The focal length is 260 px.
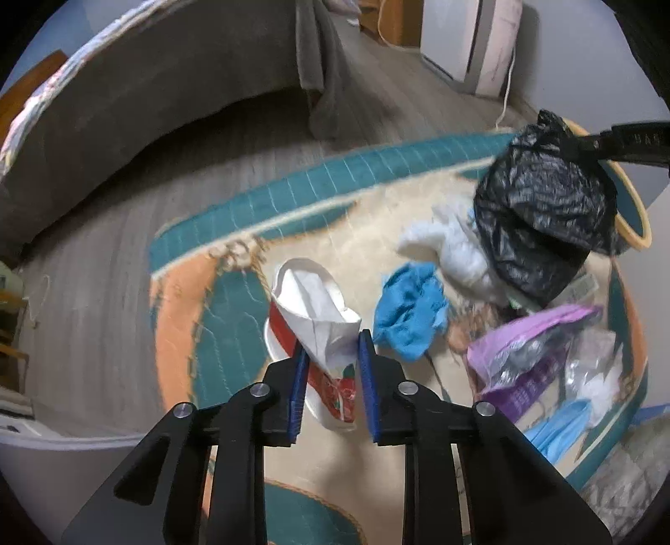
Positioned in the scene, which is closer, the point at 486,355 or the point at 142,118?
the point at 486,355

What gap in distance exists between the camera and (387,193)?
22.0cm

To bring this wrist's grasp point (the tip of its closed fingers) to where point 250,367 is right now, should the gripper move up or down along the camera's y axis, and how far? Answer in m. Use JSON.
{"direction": "down", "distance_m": 0.031}

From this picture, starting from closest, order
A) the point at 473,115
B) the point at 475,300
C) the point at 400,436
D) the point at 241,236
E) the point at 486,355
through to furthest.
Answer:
the point at 400,436
the point at 486,355
the point at 475,300
the point at 241,236
the point at 473,115

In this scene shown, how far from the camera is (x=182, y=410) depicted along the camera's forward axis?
6.3 centimetres

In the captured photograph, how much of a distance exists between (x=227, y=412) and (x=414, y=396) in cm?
5.7

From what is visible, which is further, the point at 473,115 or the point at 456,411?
the point at 473,115

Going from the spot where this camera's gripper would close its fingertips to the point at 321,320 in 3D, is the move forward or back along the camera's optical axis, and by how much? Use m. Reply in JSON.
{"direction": "back", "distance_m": 0.026}

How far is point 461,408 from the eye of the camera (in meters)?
0.070

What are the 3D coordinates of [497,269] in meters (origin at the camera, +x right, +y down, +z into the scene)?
(0.113, -0.005, 0.156)

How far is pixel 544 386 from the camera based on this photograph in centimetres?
12.6

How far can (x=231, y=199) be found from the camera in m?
0.224

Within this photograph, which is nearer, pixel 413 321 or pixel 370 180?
pixel 413 321

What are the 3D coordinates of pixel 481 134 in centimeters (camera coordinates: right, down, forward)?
(18.1, -17.7, 24.9)

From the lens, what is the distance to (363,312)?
187 millimetres

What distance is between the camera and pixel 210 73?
0.403 metres

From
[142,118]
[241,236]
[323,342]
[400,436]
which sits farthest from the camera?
[142,118]

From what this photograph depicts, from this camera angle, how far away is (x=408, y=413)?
0.069 metres

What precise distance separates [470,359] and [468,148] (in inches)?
8.71

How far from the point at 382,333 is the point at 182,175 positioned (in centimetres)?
72.0

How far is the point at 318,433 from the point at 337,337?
95mm

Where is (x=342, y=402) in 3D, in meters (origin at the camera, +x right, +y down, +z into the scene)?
(0.003, 0.059, 0.111)

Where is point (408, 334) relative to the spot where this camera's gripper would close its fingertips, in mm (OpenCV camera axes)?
(41, -2, 9)

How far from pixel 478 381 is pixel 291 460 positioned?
0.146 meters

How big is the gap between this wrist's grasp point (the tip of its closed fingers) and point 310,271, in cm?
3.9

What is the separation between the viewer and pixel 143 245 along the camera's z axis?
510 millimetres
